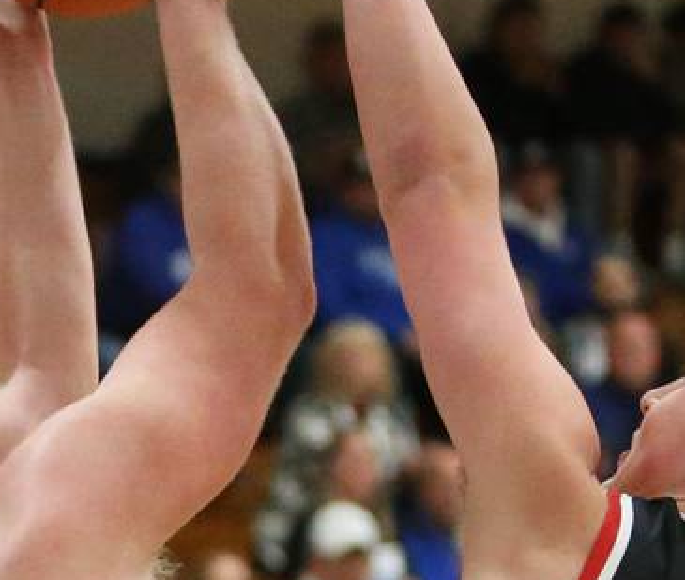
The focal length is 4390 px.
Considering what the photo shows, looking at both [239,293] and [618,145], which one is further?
[618,145]

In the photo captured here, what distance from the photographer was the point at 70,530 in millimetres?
4454

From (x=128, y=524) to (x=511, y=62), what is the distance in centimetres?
1795

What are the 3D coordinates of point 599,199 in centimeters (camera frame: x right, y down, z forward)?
(128, -45, 2197)

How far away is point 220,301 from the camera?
184 inches

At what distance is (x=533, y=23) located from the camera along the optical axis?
22.4 metres

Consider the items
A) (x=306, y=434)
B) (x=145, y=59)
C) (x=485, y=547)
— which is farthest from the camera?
(x=145, y=59)

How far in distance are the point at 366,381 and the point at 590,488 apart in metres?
11.3

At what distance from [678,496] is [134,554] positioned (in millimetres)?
579

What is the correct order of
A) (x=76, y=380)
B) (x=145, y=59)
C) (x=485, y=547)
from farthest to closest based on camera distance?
(x=145, y=59) → (x=76, y=380) → (x=485, y=547)

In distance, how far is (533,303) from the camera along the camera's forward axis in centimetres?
1855

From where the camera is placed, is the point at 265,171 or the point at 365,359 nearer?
the point at 265,171

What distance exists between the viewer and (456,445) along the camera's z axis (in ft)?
14.6

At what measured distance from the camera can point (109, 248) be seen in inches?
724

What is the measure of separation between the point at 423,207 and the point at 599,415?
12604mm

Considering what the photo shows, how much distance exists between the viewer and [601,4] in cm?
2474

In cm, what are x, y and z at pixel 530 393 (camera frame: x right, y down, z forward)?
(18, 10, 432)

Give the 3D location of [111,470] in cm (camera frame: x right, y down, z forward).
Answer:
(-24, 18, 449)

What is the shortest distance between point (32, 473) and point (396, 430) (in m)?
11.1

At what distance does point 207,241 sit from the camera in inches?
186

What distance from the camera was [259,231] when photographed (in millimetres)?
4734

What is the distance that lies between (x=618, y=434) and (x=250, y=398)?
1229 centimetres

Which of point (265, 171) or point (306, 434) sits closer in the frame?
point (265, 171)
